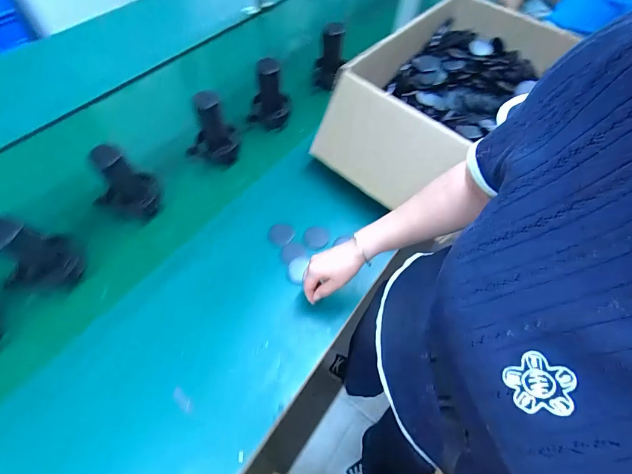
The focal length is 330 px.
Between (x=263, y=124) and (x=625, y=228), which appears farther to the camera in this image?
(x=263, y=124)

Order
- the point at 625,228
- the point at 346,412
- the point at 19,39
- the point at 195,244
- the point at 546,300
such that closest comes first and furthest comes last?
the point at 625,228
the point at 546,300
the point at 195,244
the point at 346,412
the point at 19,39

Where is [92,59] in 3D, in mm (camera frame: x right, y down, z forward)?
(-859, -682, 1288)

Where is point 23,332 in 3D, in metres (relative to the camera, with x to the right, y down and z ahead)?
(-0.522, 0.171, 0.598)

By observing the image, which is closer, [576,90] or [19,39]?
[576,90]

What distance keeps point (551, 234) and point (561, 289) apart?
0.034 m

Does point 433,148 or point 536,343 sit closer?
point 536,343

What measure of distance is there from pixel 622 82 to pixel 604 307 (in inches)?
4.88

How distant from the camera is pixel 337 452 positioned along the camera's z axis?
110.4 cm

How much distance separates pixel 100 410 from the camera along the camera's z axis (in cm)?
60.1

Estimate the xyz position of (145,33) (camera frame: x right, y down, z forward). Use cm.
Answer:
(-66.7, -79.7, 131.3)

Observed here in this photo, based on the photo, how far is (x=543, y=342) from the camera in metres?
0.209

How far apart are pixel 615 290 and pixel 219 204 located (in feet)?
2.248

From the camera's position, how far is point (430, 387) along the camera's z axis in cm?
35.3

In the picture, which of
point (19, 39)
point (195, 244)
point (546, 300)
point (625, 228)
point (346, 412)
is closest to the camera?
point (625, 228)

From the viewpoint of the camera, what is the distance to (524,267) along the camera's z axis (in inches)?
8.58

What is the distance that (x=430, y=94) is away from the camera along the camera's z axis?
82.1 cm

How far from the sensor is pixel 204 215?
2.441 feet

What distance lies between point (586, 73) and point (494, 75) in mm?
789

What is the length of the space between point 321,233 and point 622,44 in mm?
566

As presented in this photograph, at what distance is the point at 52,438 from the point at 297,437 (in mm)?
779

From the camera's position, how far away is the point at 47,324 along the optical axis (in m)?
0.613

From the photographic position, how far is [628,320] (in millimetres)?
177
